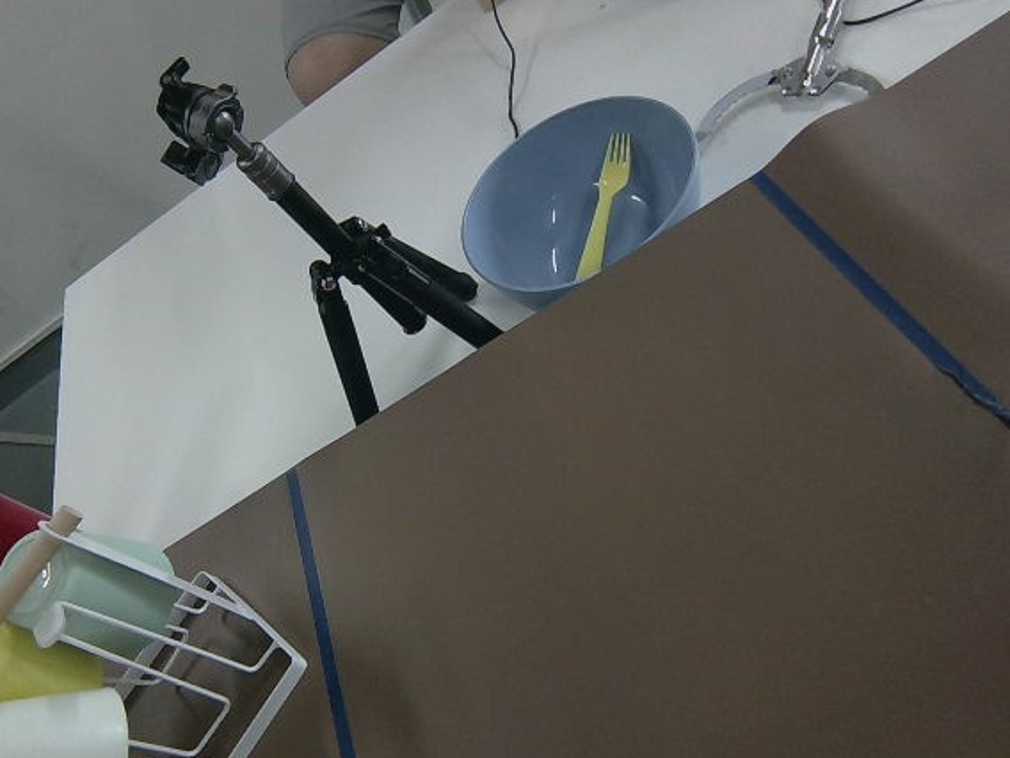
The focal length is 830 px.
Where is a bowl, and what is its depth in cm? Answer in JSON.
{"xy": [529, 212], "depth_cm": 71.4}
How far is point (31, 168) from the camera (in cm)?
224.7
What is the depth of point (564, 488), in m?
0.51
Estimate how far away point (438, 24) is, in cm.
106.8
